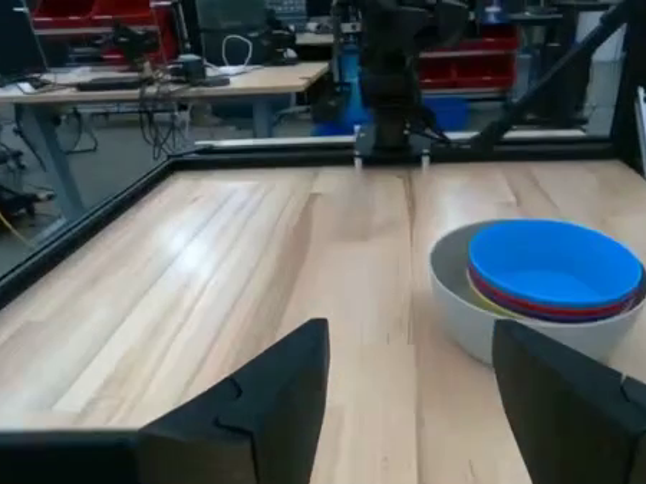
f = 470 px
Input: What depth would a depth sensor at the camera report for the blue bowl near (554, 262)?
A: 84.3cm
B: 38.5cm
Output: B
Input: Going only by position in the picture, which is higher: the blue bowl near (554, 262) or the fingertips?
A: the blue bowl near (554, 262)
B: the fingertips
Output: A
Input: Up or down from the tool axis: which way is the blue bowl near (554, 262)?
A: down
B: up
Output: A
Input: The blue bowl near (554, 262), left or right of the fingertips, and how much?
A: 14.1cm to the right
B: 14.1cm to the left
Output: A
